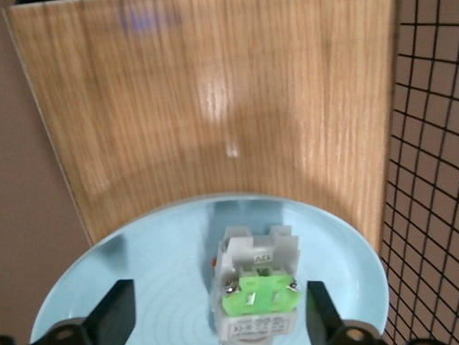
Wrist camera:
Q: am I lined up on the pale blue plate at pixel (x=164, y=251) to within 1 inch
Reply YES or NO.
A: NO
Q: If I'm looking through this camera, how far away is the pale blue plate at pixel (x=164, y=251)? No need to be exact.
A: 7 inches
